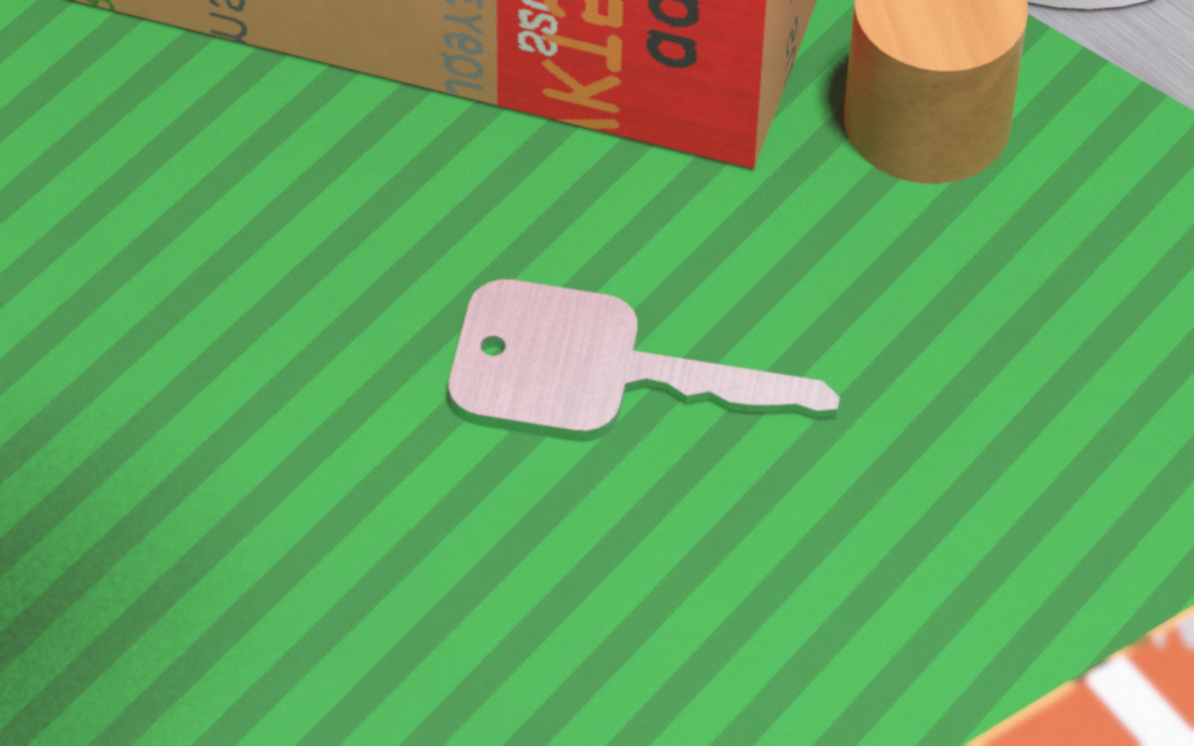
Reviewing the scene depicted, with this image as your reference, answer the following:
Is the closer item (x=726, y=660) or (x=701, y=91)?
(x=726, y=660)

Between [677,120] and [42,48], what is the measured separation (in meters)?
0.106

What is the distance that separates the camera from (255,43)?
0.697 metres

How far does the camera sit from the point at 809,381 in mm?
656

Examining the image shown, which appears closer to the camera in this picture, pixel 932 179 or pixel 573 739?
pixel 573 739

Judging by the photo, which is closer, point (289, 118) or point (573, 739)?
point (573, 739)

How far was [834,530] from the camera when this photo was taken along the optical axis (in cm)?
64.3

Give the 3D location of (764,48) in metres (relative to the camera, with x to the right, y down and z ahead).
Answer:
(0.026, -0.050, 0.662)

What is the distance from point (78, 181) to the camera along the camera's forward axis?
68.1 cm

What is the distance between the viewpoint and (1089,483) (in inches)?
25.53

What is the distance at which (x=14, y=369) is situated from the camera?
0.658 metres

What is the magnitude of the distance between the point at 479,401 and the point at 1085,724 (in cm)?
39.0

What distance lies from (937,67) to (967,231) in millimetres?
30

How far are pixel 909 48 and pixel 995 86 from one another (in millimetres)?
16

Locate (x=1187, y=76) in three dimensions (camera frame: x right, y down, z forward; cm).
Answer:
(9.7, -4.9, 69.9)

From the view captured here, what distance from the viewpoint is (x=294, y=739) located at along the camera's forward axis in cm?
61.9

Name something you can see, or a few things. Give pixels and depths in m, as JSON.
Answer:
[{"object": "cylinder", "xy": [933, 85], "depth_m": 0.664}]

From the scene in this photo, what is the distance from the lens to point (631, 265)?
0.672 metres
